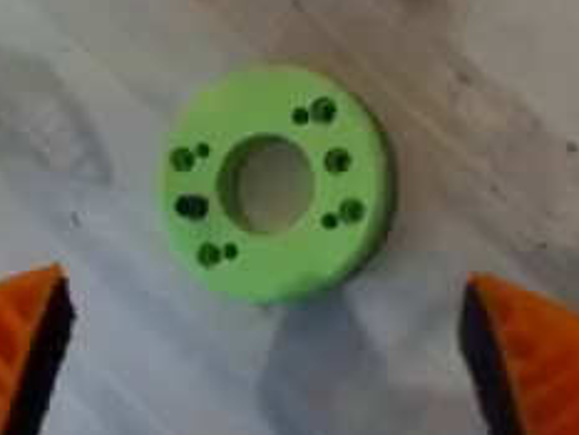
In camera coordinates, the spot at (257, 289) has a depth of 34 centimeters.
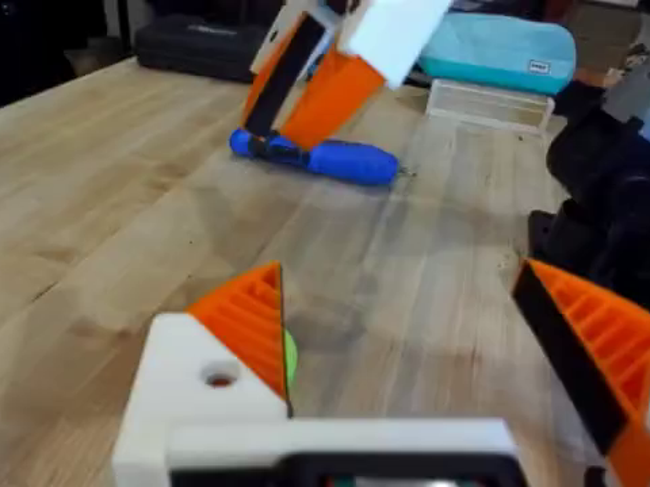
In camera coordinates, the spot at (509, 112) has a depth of 81 centimeters.
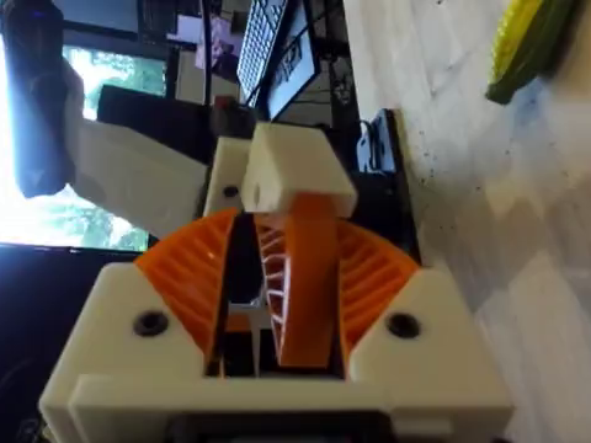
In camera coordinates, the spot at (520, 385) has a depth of 28 centimeters.
